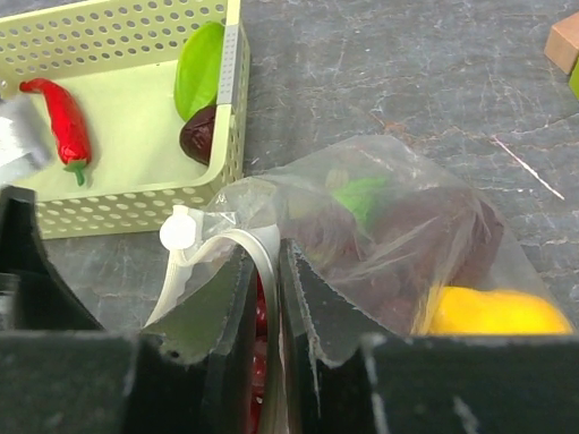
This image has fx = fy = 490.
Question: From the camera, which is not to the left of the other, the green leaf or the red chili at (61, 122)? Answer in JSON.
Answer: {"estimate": "the green leaf"}

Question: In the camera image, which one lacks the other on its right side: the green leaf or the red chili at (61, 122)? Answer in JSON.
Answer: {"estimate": "the green leaf"}

